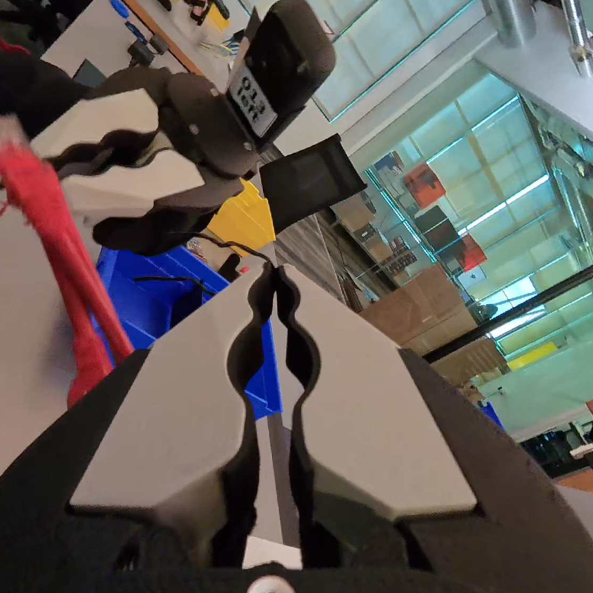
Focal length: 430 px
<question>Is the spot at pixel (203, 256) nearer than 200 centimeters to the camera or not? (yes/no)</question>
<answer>Yes</answer>
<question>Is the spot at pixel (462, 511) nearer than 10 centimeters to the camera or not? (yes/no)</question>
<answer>Yes</answer>
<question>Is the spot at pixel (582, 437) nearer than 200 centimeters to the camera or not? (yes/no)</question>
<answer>No</answer>
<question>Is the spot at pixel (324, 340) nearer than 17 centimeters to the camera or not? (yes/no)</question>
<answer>Yes</answer>
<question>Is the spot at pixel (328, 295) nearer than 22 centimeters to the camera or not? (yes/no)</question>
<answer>Yes</answer>
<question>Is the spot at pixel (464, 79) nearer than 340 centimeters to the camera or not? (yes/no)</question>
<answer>No</answer>
